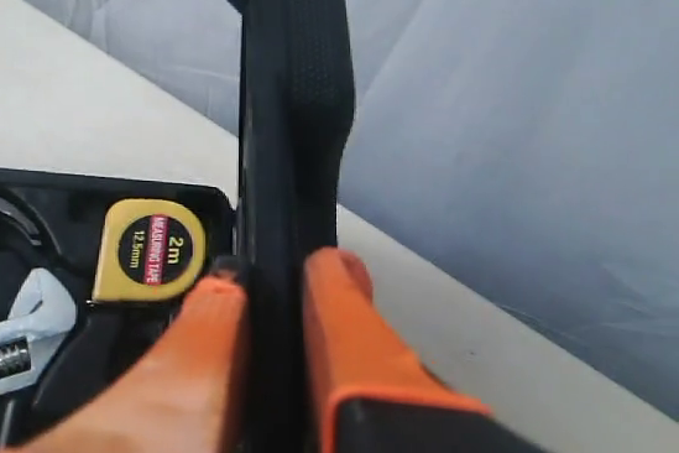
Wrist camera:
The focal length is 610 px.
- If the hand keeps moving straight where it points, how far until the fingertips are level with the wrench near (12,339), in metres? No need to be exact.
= 0.14
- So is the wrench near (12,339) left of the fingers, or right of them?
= left
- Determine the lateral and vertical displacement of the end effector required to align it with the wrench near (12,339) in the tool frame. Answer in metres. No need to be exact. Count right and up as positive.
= [-0.13, -0.12]
